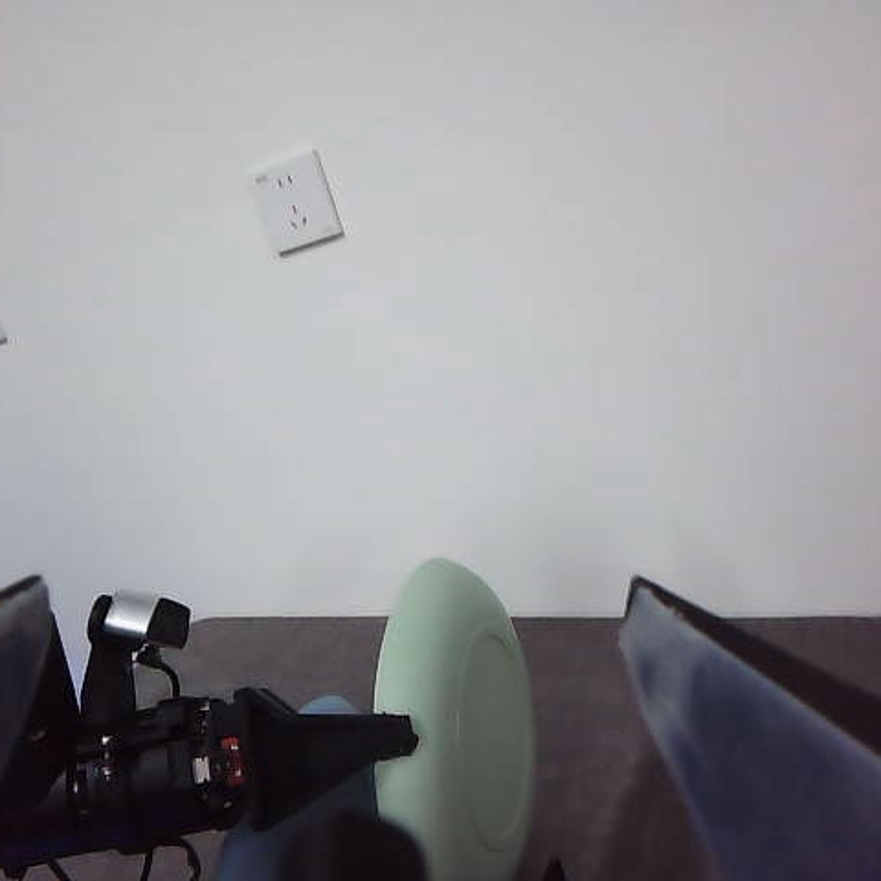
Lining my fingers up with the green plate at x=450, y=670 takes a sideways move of 5.8 cm right.
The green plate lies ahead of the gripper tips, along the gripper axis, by 24.5 cm.
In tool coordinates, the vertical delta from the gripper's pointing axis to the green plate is 19.8 cm down.
